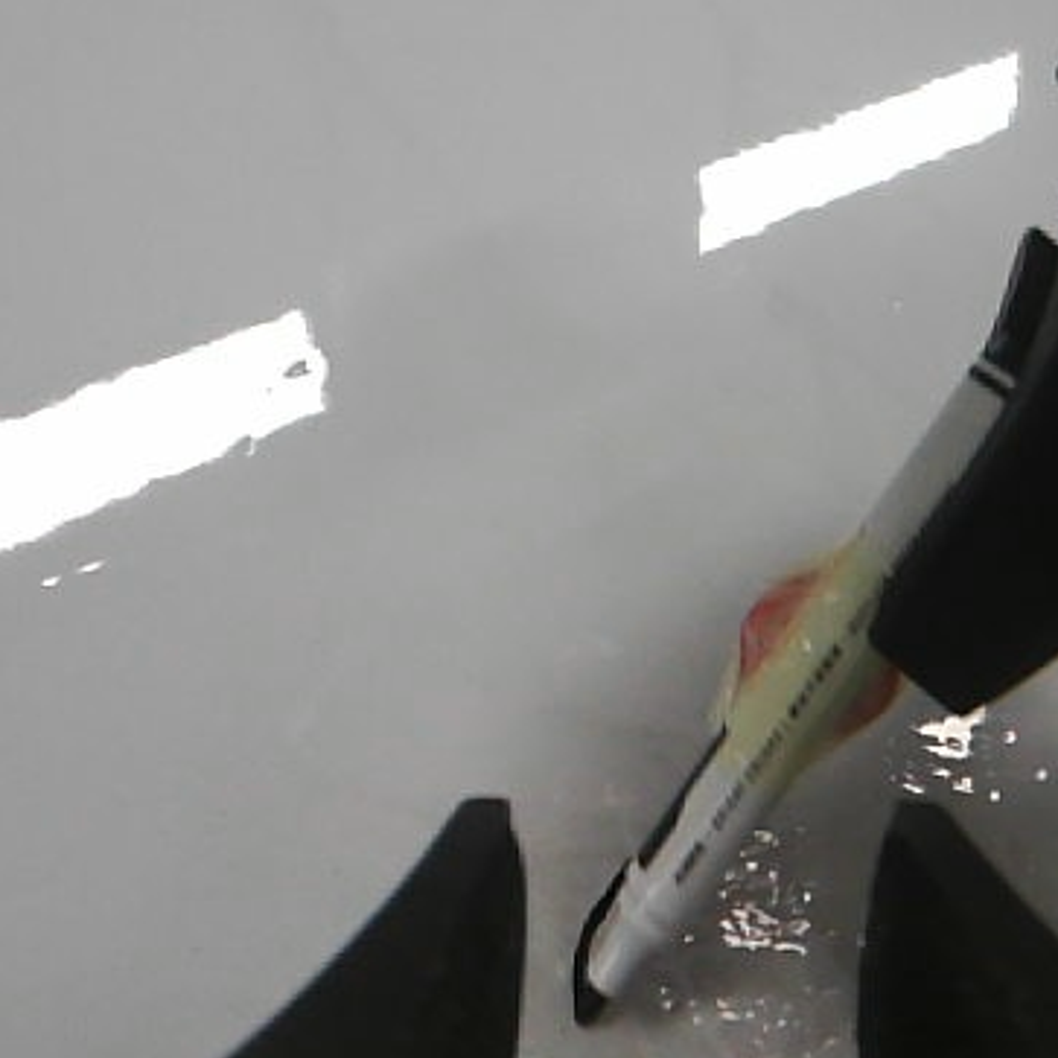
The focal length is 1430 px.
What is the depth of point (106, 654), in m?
0.248
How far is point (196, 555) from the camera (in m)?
0.265
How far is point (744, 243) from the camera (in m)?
0.377
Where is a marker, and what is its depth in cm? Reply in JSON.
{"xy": [820, 668], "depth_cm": 23.8}
